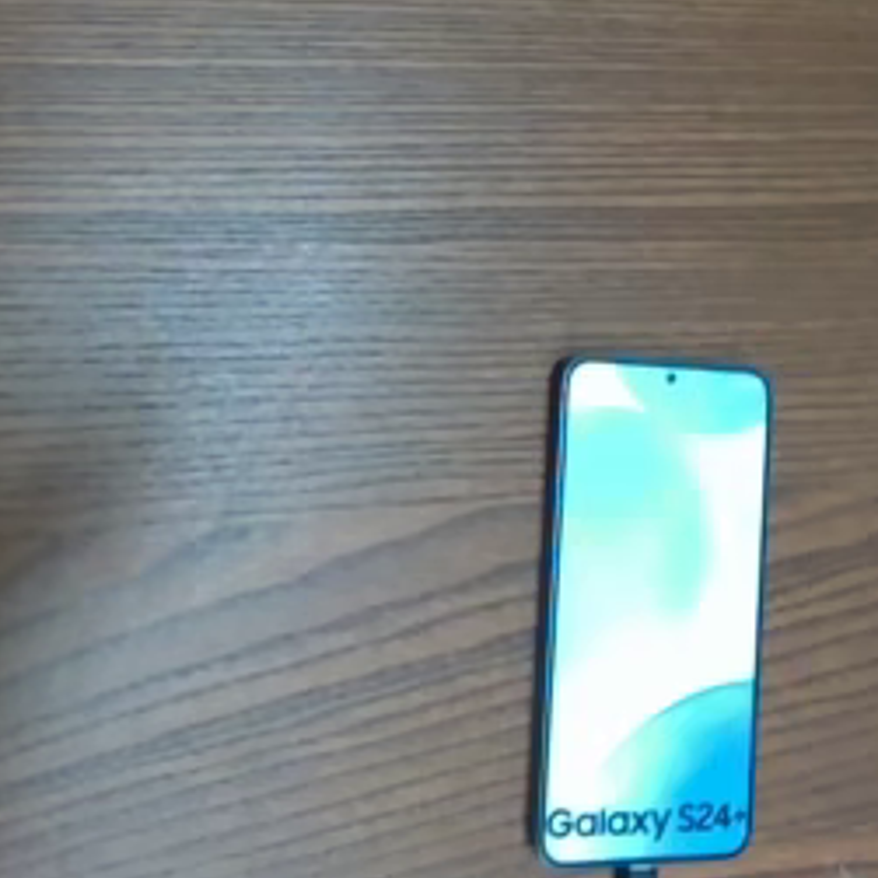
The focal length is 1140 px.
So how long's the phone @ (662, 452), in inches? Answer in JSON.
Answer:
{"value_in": 6.2}
